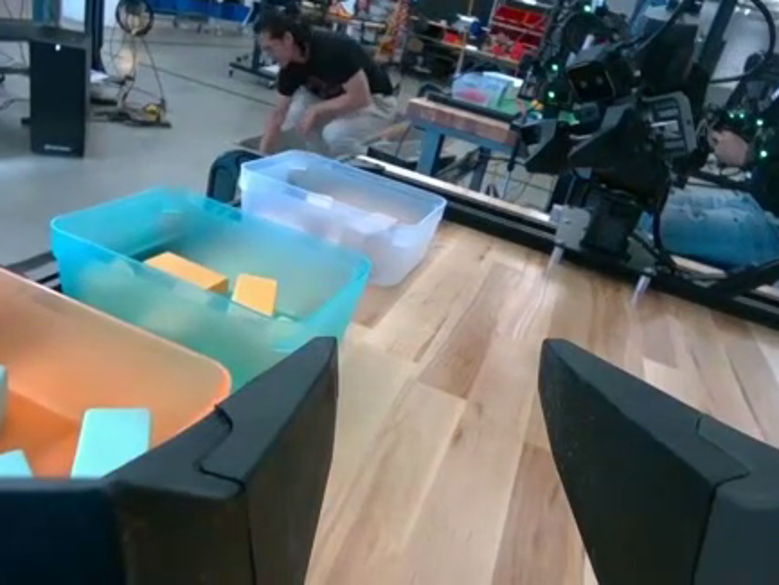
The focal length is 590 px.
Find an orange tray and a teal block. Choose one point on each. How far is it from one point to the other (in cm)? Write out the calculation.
Orange tray: pixel (81, 360), depth ≈ 30.0 cm
Teal block: pixel (114, 429), depth ≈ 26.6 cm
Difference in the image plane ≈ 4.2 cm
Depth difference = 30.0 − 26.6 = 3.4 cm
Total distance = √(difference in the image plane² + depth difference²) = √(4.2² + 3.4²) = 5.4 cm
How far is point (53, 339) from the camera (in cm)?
30.2
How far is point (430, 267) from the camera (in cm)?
61.0
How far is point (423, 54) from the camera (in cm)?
415.1
